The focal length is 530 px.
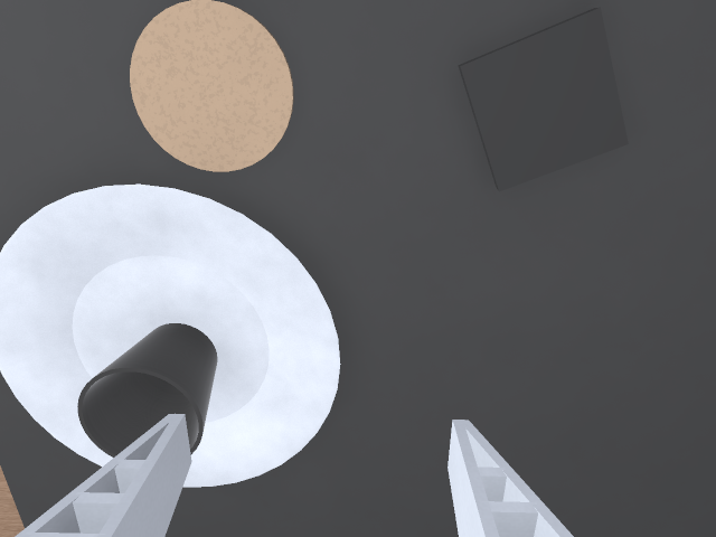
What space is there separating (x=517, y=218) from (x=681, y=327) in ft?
0.506

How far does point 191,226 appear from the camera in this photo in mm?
357

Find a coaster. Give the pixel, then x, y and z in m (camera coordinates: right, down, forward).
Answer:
[212,85], at (-0.091, -0.114, 0.328)

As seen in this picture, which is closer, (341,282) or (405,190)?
(405,190)

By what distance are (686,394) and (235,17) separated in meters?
0.425

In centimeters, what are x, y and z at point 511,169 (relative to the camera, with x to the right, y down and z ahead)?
(9.8, -6.3, 33.6)

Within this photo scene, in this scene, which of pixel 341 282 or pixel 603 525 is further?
pixel 603 525

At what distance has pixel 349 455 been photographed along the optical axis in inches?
17.78

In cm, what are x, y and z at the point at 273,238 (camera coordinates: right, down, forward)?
(-5.7, -2.0, 35.3)

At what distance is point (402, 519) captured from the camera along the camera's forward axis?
48.0 cm

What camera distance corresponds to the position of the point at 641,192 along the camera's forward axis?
0.349 meters

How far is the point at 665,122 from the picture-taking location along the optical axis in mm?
330

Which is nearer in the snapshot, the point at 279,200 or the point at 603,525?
the point at 279,200

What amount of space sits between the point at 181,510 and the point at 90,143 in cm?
33.6

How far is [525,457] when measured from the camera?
0.445 meters

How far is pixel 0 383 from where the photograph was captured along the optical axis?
17.09 inches

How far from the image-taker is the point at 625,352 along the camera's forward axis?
0.399 m

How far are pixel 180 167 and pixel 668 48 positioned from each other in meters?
0.313

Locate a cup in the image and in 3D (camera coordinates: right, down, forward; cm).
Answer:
(149, 397), at (-15.8, 9.8, 39.8)

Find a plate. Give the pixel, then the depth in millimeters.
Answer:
[148, 281], 386 millimeters
